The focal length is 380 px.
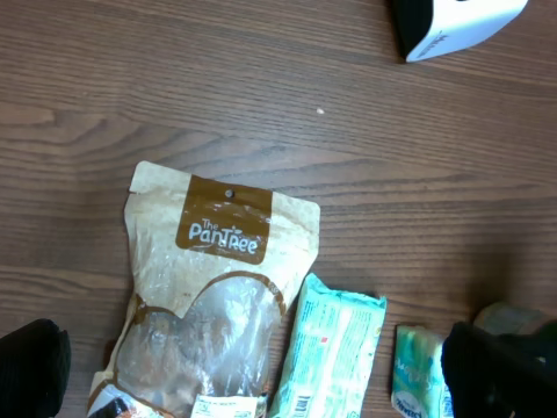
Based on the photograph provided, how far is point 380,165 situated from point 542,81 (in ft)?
0.641

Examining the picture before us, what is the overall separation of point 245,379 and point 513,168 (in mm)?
320

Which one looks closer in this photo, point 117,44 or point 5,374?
point 5,374

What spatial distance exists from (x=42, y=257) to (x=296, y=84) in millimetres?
252

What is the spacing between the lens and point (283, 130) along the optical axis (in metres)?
0.326

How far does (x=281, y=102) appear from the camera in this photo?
1.068 feet

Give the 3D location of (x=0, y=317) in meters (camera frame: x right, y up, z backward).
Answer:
(-0.213, -0.083, -0.268)

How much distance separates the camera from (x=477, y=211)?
376 millimetres

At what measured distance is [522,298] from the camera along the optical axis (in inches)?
15.35

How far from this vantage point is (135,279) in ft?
0.876

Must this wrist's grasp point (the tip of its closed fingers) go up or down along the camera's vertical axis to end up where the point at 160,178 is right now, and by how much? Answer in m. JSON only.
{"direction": "up", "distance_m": 0.058}

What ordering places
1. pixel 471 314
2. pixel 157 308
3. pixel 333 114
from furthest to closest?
pixel 471 314 > pixel 333 114 > pixel 157 308

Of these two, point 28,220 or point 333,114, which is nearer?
point 28,220

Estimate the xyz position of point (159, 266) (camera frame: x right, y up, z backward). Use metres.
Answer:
(-0.086, -0.042, -0.266)

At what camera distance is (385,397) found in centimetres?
35.3

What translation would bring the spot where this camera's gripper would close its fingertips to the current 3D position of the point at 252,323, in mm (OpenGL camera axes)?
(-11, -55, -196)

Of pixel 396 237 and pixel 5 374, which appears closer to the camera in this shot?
pixel 5 374

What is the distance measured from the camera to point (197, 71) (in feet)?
1.008

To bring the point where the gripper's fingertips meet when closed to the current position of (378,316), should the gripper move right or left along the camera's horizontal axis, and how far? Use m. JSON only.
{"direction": "right", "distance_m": 0.092}

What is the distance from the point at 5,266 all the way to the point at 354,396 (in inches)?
11.75

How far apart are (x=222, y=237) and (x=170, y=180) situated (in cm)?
6.4

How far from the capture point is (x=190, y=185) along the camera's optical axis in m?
0.298

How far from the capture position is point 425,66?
1.186 ft

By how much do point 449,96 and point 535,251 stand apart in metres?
0.176

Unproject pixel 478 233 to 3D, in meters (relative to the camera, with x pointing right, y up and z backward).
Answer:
(0.190, -0.024, -0.376)

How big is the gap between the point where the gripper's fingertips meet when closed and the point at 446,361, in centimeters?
5.1

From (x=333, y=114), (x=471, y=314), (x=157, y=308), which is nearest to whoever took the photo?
(x=157, y=308)
